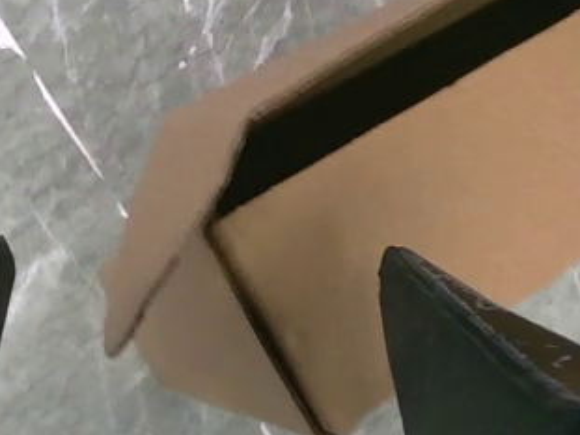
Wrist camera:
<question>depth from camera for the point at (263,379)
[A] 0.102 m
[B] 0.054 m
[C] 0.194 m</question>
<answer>C</answer>
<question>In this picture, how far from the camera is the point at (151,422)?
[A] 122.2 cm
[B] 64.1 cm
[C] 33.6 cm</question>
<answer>C</answer>
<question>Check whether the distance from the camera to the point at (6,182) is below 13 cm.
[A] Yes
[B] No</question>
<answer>B</answer>
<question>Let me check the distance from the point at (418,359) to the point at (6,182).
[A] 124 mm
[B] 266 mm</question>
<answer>B</answer>
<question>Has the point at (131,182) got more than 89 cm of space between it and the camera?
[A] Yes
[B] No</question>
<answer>B</answer>
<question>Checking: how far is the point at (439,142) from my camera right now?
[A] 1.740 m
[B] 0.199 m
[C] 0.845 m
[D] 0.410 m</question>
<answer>B</answer>
